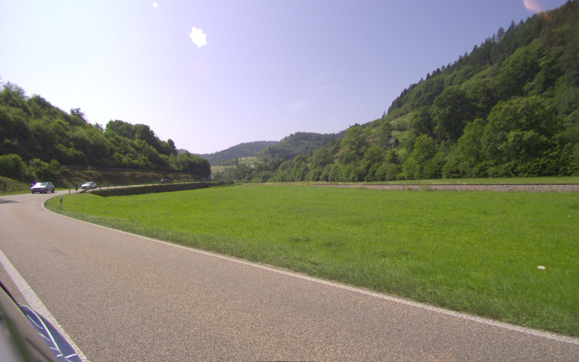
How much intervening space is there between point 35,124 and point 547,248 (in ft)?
318

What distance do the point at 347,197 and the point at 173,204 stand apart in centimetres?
2357

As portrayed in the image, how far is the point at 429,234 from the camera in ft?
36.3

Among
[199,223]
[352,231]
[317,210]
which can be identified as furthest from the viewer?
[317,210]

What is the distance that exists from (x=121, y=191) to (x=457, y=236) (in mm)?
76579

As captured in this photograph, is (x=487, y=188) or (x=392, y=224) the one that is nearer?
(x=392, y=224)

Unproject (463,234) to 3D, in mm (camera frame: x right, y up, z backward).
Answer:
(6590, -1955, -11103)

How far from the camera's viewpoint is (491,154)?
237 ft

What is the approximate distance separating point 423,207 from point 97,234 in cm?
2021

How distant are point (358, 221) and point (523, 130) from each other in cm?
7036

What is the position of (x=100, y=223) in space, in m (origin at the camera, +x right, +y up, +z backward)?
(-7.36, -1.68, -12.01)

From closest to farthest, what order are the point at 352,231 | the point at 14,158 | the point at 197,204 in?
1. the point at 352,231
2. the point at 197,204
3. the point at 14,158

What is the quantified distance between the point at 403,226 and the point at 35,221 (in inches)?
635

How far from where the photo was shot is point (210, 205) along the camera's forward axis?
3534cm

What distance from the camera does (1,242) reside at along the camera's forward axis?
7890 mm

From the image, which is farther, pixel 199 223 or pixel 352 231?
pixel 199 223

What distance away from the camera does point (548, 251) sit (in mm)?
8307

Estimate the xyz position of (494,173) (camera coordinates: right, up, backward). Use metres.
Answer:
(48.09, 1.32, -69.07)

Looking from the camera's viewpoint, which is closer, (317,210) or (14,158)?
(317,210)

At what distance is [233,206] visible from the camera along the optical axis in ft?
99.9

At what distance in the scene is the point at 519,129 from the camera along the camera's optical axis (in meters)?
64.8

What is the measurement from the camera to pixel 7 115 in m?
69.6

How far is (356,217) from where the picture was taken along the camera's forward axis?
55.0ft
